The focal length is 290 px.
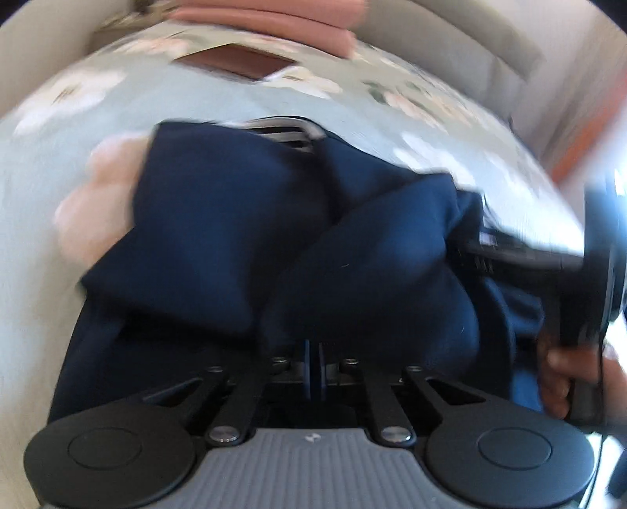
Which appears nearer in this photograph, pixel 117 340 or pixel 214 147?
pixel 117 340

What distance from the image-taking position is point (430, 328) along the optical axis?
0.156 m

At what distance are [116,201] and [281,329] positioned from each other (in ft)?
0.552

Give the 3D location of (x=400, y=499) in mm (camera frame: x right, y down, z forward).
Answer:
(16, 40, 39)

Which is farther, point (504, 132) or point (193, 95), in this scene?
point (504, 132)

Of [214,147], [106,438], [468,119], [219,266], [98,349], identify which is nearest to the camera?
[106,438]

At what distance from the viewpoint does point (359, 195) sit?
8.77 inches

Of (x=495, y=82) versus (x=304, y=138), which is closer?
(x=304, y=138)

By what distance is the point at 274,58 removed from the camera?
1.618 ft

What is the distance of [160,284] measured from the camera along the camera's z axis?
0.480 ft

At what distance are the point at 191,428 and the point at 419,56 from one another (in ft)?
5.317

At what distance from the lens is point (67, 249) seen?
154 mm

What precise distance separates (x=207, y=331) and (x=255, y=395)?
8.6 centimetres

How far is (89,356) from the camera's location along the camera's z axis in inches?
4.69

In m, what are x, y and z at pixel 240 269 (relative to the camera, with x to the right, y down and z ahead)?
(-0.043, -0.003, 0.171)

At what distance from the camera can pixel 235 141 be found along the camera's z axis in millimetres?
217

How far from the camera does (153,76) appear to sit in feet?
1.056

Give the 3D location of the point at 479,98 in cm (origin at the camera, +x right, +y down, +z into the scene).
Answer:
(95.3, -99.8, 123.9)

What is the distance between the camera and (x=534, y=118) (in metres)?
1.430

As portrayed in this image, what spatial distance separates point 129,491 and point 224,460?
2.1 cm

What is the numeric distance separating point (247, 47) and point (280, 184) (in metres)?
0.546

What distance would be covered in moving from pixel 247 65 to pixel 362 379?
55.5 centimetres

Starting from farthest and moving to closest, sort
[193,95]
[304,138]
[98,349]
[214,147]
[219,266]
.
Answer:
[193,95] → [304,138] → [214,147] → [219,266] → [98,349]
